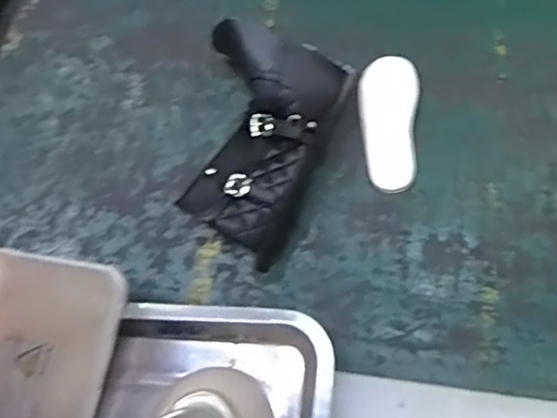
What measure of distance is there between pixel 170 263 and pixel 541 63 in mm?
426

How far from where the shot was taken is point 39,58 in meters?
0.658

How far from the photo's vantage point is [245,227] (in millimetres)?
518

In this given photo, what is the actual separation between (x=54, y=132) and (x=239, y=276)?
245 mm

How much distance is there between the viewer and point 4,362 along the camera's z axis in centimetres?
37.7

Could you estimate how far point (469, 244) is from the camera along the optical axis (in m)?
0.529

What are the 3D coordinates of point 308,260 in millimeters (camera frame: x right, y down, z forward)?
(31, 46, 552)

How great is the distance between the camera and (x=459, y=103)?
0.570 m

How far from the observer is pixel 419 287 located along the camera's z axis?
0.528 meters

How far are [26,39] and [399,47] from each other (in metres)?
0.405

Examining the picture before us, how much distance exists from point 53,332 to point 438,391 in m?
0.278

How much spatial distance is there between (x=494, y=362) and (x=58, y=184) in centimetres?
43.9

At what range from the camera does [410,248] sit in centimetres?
53.9

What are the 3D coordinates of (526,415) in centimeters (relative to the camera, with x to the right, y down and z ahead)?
(19.3, 15.9, 44.5)

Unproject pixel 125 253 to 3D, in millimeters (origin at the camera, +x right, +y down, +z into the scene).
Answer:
(-135, 36, 581)

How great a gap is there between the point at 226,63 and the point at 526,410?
0.435m

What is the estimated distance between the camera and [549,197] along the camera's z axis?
0.528m

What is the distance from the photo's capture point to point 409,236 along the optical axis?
542mm
